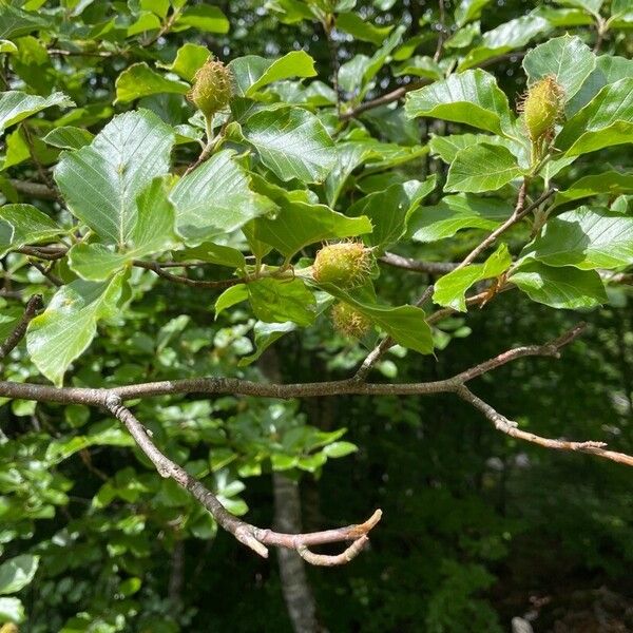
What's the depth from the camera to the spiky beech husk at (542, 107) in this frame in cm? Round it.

40

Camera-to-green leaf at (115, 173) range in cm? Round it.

37

